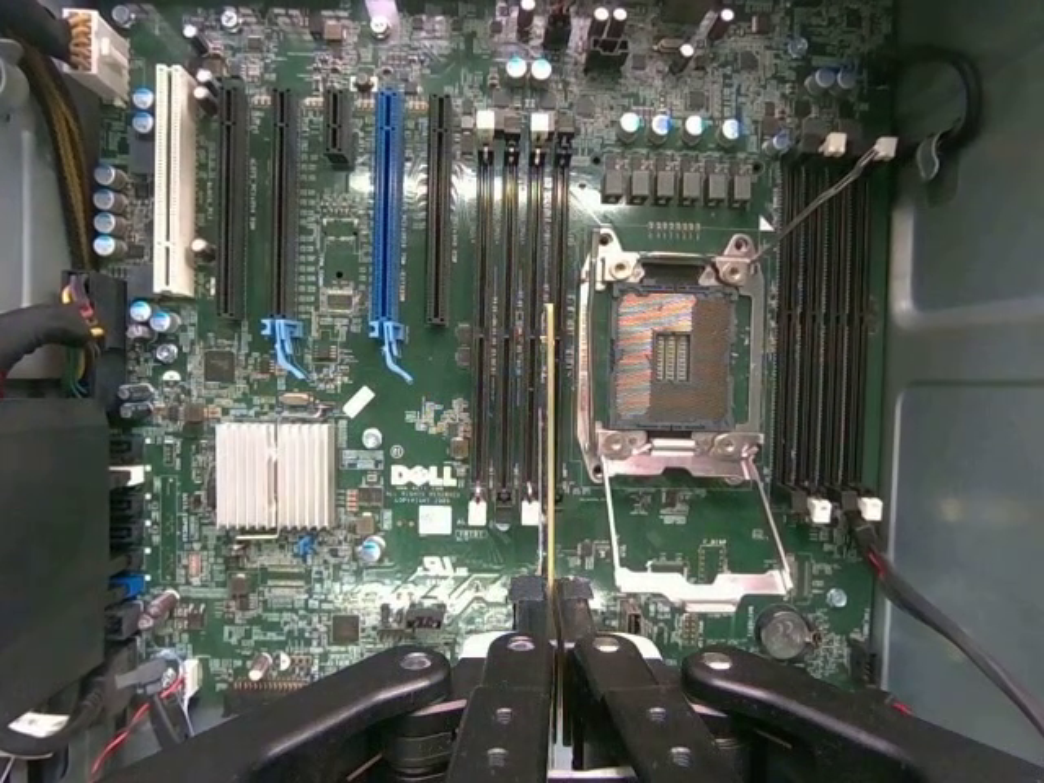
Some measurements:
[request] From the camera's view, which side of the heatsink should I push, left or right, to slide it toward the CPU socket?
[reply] Left.
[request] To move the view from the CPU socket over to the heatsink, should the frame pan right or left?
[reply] Left.
